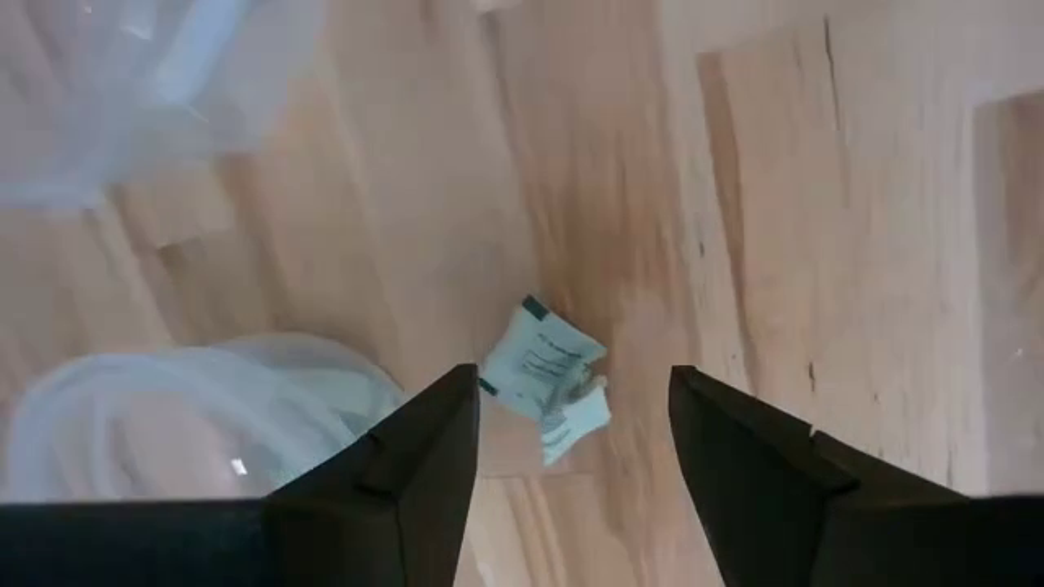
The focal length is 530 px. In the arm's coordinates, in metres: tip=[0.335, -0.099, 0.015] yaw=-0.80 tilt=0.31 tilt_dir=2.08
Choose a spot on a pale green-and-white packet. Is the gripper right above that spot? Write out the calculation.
Pale green-and-white packet: pixel (547, 379)
Spot straight below the gripper: (599, 351)
Error right in the picture ≈ -0.012 m
Error up in the picture ≈ -0.008 m
Picture right, in the arm's axes = (cos(yaw), sin(yaw)) = (cos(-0.80), sin(-0.80)) = (0.697, -0.717)
Picture up, in the arm's axes = (-sin(yaw), cos(yaw)) = (0.717, 0.697)
Move = error right × picture right + error up × picture up = -0.012 × (0.697, -0.717) + (-0.008) × (0.717, 0.697) = (-0.014, 0.003) m
Target = tip + move = (0.335, -0.099) + (-0.014, 0.003) = (0.321, -0.096) m
Distance to move = √((-0.014)² + 0.003²) = 0.014 m
Lined up (within 0.02 m)? 0.014 < 0.02, so yes
